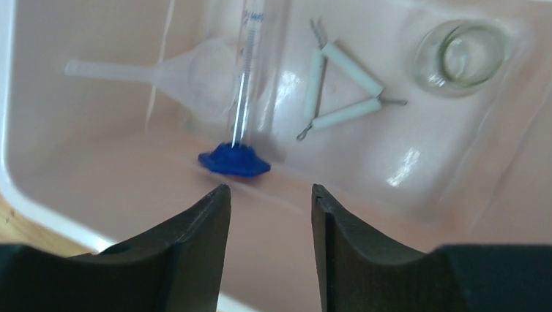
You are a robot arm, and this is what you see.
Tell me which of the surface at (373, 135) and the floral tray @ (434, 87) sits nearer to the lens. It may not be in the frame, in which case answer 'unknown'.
unknown

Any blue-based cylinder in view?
Yes.

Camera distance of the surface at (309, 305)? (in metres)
0.154 m.

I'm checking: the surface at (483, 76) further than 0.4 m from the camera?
No.

